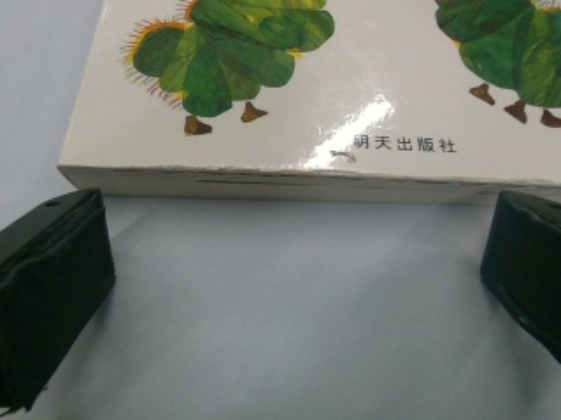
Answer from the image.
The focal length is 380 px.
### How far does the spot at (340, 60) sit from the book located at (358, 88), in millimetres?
10 mm.

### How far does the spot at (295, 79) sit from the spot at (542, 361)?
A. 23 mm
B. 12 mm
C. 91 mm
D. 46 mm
C

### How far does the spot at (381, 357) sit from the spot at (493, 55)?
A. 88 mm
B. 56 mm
A

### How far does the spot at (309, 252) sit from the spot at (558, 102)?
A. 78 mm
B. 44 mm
A

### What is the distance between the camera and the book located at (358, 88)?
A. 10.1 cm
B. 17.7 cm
A

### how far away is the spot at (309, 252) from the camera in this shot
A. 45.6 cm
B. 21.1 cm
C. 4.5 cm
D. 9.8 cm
D

